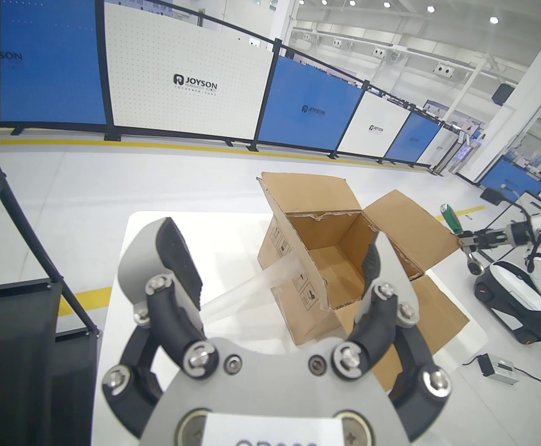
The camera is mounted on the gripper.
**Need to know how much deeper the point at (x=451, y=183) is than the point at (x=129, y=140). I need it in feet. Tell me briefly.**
Close to 8.4 ft.

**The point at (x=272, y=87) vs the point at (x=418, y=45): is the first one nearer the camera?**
Yes.

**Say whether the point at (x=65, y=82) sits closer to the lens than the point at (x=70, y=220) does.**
No.

